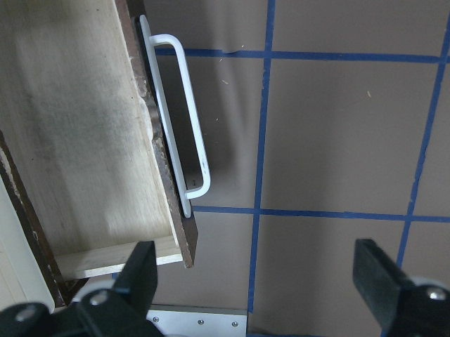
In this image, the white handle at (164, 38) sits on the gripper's left.
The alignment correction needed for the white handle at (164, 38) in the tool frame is 7.8 cm to the left and 12.6 cm up.
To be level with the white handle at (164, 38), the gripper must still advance 18.1 cm.
